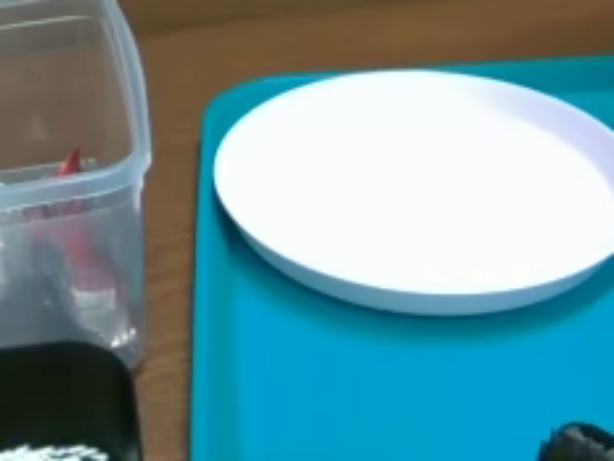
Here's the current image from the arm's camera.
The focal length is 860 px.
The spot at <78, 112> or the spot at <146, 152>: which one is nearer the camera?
the spot at <146, 152>
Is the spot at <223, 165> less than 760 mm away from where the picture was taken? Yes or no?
yes
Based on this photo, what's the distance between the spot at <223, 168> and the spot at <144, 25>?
241 mm
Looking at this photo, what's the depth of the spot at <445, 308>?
356 mm
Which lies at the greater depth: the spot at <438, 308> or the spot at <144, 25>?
the spot at <144, 25>
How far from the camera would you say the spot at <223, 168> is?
401 mm
